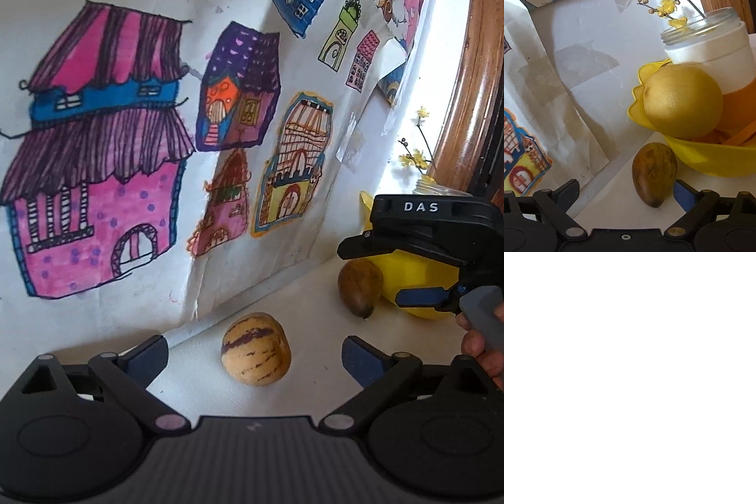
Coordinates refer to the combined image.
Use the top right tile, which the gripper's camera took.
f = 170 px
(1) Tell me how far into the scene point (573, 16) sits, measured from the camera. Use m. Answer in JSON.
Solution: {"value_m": 0.156}
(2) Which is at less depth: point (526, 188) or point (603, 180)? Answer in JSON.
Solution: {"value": "point (526, 188)"}
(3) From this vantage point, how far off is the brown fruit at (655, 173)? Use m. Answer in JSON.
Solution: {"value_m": 0.171}
